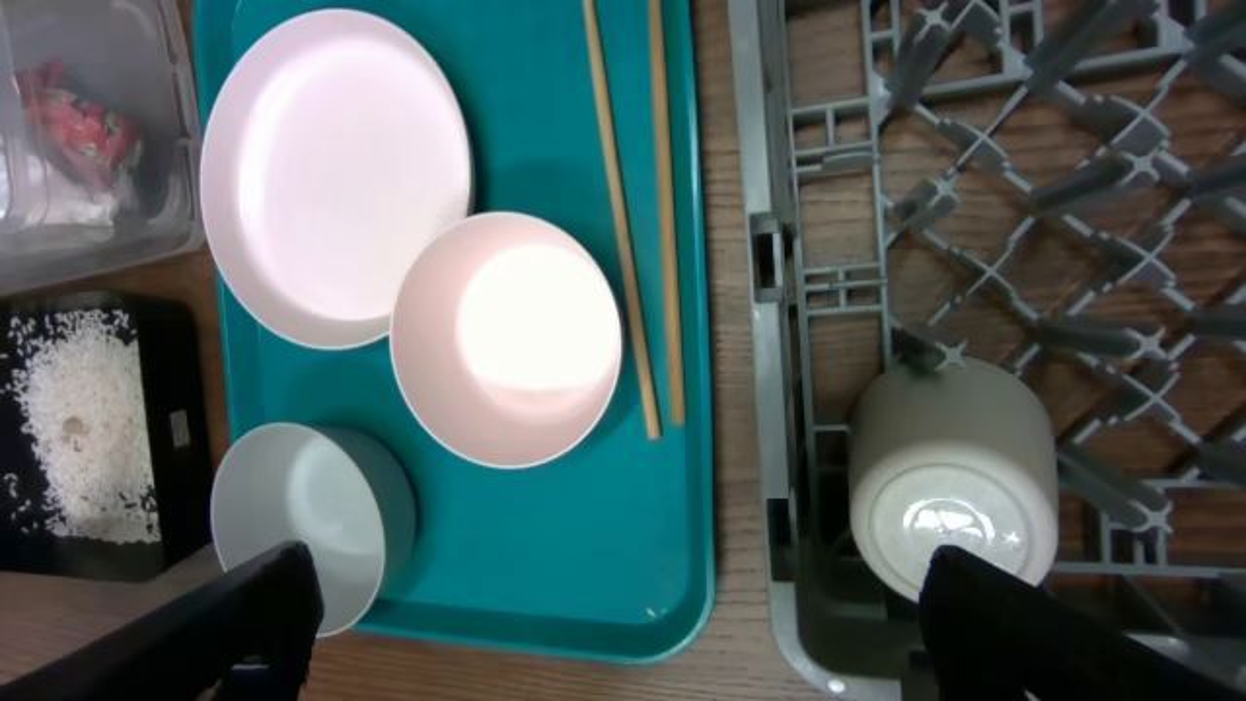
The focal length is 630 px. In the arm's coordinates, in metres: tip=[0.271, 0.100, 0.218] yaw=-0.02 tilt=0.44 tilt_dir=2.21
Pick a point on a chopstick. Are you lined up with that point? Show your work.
Chopstick: at (651, 419)
Going straight down, the gripper lands at: (746, 380)
Error right in the image ≈ -0.046 m
Error up in the image ≈ -0.021 m
Image right, in the arm's axes = (cos(yaw), sin(yaw)) = (cos(-0.02), sin(-0.02)) = (1.000, -0.020)
Image up, in the arm's axes = (-sin(yaw), cos(yaw)) = (0.020, 1.000)
Move = error right × image right + error up × image up = -0.046 × (1.000, -0.020) + (-0.021) × (0.020, 1.000) = (-0.046, -0.020) m
Goal = tip + move = (0.271, 0.100) + (-0.046, -0.020) = (0.225, 0.080) m
Distance to move = √((-0.046)² + (-0.020)²) = 0.050 m
Lined up (within 0.02 m)? 0.050 ≥ 0.02, so no
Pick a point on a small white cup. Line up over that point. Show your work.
Small white cup: at (954, 446)
Going straight down, the gripper lands at: (746, 380)
Error right in the image ≈ 0.070 m
Error up in the image ≈ -0.002 m
Image right, in the arm's axes = (cos(yaw), sin(yaw)) = (cos(-0.02), sin(-0.02)) = (1.000, -0.020)
Image up, in the arm's axes = (-sin(yaw), cos(yaw)) = (0.020, 1.000)
Move = error right × image right + error up × image up = 0.070 × (1.000, -0.020) + (-0.002) × (0.020, 1.000) = (0.070, -0.003) m
Goal = tip + move = (0.271, 0.100) + (0.070, -0.003) = (0.341, 0.097) m
Distance to move = √(0.070² + (-0.003)²) = 0.070 m
Lined up before moving (within 0.02 m)? 0.070 ≥ 0.02, so no
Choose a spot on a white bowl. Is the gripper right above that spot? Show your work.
White bowl: at (335, 172)
Going straight down, the gripper lands at: (746, 380)
Error right in the image ≈ -0.236 m
Error up in the image ≈ 0.111 m
Image right, in the arm's axes = (cos(yaw), sin(yaw)) = (cos(-0.02), sin(-0.02)) = (1.000, -0.020)
Image up, in the arm's axes = (-sin(yaw), cos(yaw)) = (0.020, 1.000)
Move = error right × image right + error up × image up = -0.236 × (1.000, -0.020) + 0.111 × (0.020, 1.000) = (-0.234, 0.116) m
Goal = tip + move = (0.271, 0.100) + (-0.234, 0.116) = (0.037, 0.216) m
Distance to move = √((-0.234)² + 0.116²) = 0.261 m
Lined up (within 0.02 m)? 0.261 ≥ 0.02, so no
